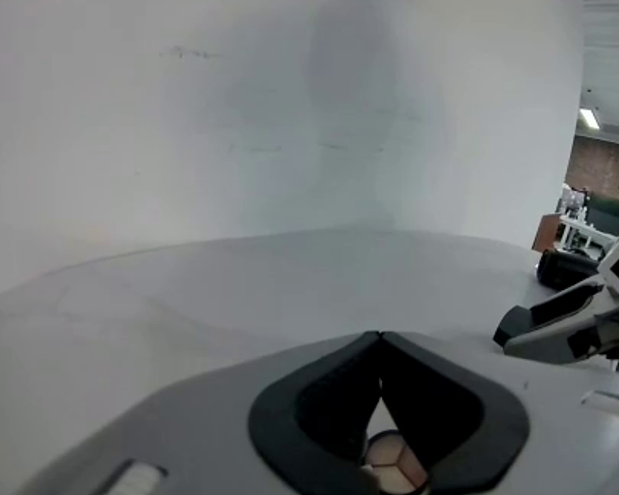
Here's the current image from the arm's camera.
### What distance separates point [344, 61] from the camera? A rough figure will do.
14 in.

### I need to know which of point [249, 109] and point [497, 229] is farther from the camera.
Point [497, 229].

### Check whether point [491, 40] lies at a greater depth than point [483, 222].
Nope.

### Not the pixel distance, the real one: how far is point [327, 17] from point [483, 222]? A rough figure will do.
31 in.

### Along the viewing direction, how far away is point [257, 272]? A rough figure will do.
14 in.

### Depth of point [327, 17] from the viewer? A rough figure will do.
12 in.

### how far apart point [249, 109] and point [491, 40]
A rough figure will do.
27 in.

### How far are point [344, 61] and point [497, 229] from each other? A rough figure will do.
33 in.

